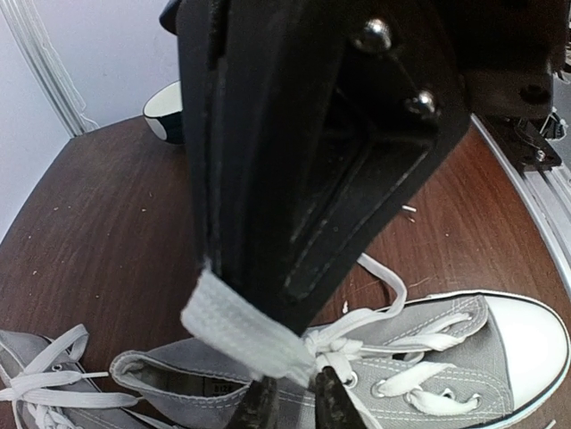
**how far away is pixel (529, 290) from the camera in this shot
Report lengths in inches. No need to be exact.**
7

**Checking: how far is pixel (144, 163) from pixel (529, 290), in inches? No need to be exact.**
17

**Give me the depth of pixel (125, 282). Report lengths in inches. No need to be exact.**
10

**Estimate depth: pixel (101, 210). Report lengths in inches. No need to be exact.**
12

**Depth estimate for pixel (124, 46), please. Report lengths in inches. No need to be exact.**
17

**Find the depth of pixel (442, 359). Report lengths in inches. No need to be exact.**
5

